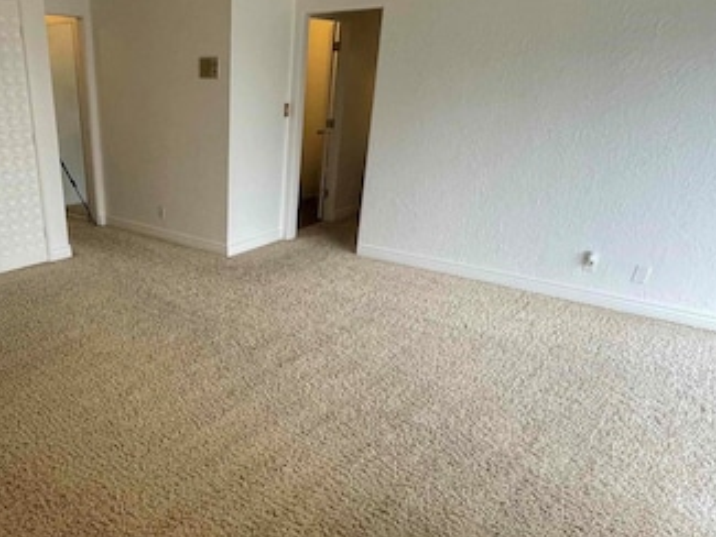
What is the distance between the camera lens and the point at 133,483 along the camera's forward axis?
1.85m

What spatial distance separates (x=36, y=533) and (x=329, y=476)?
1093mm

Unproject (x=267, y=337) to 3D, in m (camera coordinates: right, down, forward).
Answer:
(-0.55, 0.42, 3.17)

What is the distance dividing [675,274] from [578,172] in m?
0.86

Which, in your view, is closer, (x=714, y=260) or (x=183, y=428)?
(x=183, y=428)

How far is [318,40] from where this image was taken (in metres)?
6.07

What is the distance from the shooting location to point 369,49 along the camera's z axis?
5.77 meters

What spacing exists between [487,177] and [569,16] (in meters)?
1.02

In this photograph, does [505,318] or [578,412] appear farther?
[505,318]

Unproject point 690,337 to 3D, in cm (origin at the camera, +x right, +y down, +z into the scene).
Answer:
(190, 47, 388)

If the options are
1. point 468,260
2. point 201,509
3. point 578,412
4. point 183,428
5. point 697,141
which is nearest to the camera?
point 201,509

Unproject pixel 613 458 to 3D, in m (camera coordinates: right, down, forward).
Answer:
(1.00, 0.81, 2.51)

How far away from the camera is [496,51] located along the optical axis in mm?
4173

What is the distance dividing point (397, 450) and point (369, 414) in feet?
0.87

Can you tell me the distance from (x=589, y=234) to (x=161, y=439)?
10.5ft

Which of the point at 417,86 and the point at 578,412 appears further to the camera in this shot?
the point at 417,86

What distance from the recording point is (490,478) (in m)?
2.25

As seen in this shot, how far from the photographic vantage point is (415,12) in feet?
14.1

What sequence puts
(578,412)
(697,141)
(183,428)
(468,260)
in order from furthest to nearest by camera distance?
(468,260) > (697,141) > (578,412) > (183,428)

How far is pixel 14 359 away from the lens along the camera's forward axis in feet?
8.38

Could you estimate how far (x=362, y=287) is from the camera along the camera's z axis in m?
4.18

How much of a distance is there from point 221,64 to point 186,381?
8.69 feet

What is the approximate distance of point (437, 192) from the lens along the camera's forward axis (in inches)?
179
